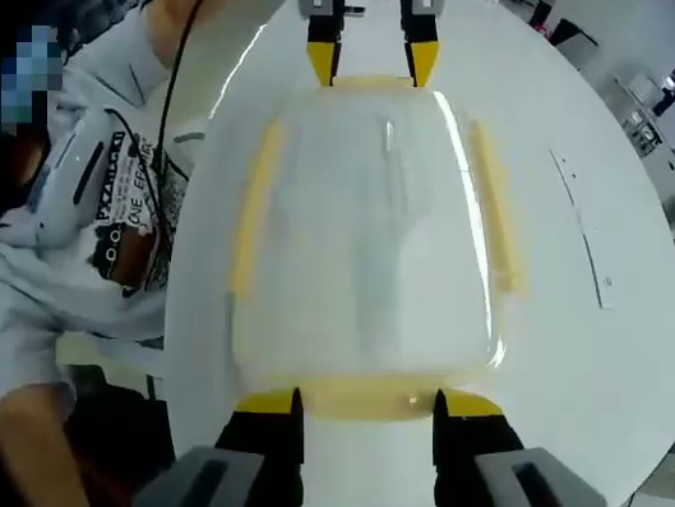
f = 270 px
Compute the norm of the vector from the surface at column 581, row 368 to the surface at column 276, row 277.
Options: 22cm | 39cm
39cm
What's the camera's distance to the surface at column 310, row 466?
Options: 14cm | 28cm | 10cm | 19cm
19cm
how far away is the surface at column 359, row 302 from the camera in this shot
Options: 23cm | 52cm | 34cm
23cm
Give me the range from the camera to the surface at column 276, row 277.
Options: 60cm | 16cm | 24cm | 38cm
24cm
